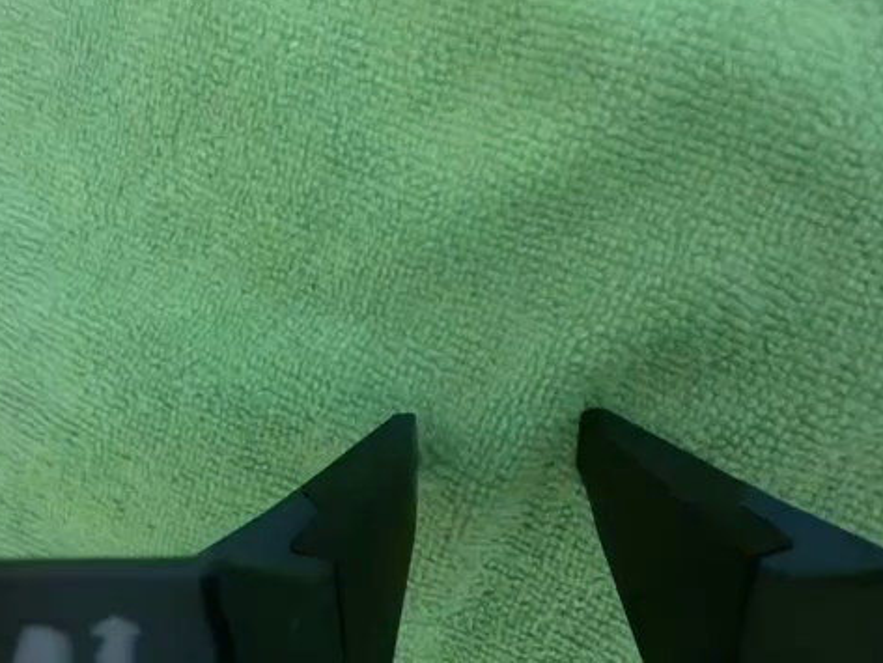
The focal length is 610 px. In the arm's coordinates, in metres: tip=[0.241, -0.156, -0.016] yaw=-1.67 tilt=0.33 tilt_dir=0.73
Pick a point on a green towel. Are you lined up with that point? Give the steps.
Green towel: pixel (247, 217)
Spot straight below the gripper: (498, 439)
Offset right in the image ≈ -0.048 m
Offset up in the image ≈ 0.040 m
Image right, in the arm's axes = (cos(yaw), sin(yaw)) = (cos(-1.67), sin(-1.67)) = (-0.099, -0.995)
Image up, in the arm's axes = (-sin(yaw), cos(yaw)) = (0.995, -0.099)
Move = offset right × image right + offset up × image up = -0.048 × (-0.099, -0.995) + 0.040 × (0.995, -0.099) = (0.045, 0.044) m
Goal = tip + move = (0.241, -0.156) + (0.045, 0.044) = (0.286, -0.112) m
Distance to move = √(0.045² + 0.044²) = 0.063 m
Lined up (within 0.02 m)? 0.063 ≥ 0.02, so no
